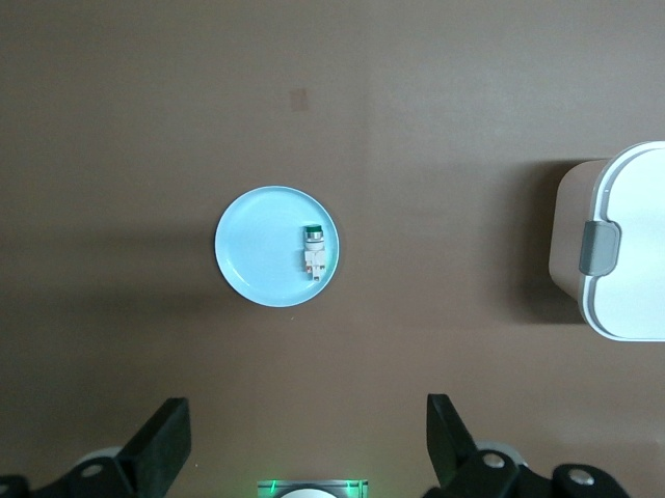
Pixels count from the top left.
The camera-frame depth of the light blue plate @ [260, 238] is 61 cm.
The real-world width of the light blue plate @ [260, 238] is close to 18 cm.
